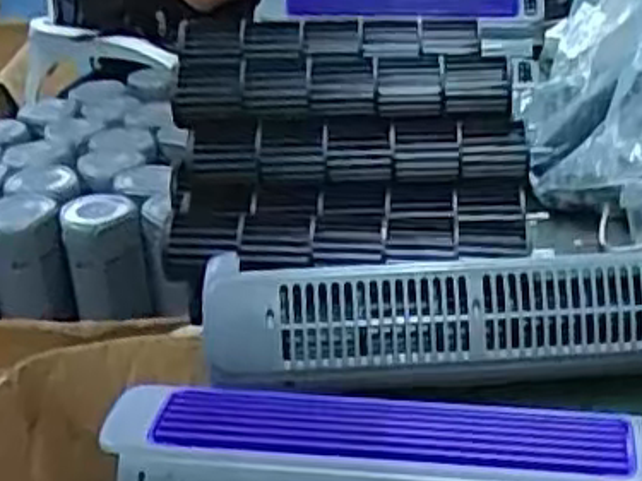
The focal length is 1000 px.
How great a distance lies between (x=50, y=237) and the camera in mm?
991

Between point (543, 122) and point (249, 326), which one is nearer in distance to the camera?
point (249, 326)

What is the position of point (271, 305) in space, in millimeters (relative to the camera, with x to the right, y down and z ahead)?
(-27, 36, 560)

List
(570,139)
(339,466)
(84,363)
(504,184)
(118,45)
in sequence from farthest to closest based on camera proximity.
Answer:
(118,45)
(84,363)
(570,139)
(504,184)
(339,466)

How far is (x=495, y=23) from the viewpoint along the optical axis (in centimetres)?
90.3

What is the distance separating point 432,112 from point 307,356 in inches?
7.28

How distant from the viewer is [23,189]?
1.034m

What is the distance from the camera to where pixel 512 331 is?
22.12 inches

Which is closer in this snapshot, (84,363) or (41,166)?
(84,363)

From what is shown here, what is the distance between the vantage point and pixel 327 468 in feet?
1.658

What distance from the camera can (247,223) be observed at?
634mm

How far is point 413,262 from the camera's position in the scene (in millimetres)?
569

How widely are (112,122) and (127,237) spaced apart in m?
0.239

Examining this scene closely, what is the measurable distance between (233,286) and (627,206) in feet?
1.061

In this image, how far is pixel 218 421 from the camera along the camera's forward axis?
0.539m

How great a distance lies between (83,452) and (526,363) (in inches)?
22.20

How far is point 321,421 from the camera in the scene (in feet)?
1.768

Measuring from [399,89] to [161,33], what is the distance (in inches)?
30.17

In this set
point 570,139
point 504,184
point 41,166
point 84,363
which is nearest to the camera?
point 504,184

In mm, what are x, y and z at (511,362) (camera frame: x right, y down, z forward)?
(108, 69, 559)

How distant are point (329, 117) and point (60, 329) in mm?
473

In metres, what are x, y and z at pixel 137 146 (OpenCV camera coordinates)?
(-0.202, -0.104, 1.123)

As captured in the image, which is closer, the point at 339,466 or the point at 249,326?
the point at 339,466
